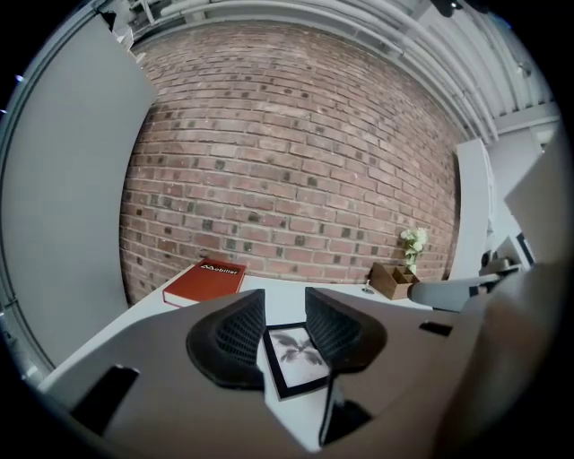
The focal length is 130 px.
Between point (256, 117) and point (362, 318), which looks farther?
point (256, 117)

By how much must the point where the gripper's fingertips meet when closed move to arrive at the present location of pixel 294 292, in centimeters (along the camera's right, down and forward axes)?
(2.4, 17.2, 32.2)

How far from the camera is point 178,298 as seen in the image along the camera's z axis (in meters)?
0.23

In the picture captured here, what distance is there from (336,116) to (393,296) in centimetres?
79.7

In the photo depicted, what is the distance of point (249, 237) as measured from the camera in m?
0.49

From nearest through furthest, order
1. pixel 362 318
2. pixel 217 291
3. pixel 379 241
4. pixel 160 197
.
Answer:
1. pixel 362 318
2. pixel 217 291
3. pixel 160 197
4. pixel 379 241

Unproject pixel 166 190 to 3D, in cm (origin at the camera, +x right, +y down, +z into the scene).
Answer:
(-47.6, -14.5, 42.9)

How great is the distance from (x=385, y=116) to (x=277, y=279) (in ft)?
3.29

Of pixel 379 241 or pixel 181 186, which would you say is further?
pixel 379 241

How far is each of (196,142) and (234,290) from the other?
21.87 inches

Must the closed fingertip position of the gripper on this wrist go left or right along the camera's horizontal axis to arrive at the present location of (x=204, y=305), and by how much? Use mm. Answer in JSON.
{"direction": "left", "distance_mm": 54}

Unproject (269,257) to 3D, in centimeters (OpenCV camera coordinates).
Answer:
(-6.0, 11.9, 50.3)

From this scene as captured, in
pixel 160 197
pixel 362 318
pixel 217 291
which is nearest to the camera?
pixel 362 318

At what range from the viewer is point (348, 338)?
0.153ft

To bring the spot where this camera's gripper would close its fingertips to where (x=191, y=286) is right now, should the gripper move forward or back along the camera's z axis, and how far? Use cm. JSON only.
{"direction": "forward", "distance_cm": 17.2}

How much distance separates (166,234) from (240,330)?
1.944ft

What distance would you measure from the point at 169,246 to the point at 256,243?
0.37 meters

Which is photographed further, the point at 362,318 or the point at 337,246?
the point at 337,246

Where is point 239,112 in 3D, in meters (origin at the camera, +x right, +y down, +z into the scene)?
(-0.188, -0.465, 0.437)

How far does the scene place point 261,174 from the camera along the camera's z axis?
1.556 ft

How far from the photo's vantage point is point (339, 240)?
0.53m

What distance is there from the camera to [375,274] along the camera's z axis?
21.15 inches

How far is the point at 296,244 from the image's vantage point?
1.679 ft

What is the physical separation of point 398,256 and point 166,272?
111.9cm

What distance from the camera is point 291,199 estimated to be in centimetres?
49.7

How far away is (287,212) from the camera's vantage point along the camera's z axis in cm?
49.8

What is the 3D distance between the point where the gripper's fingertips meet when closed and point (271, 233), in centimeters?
39.3
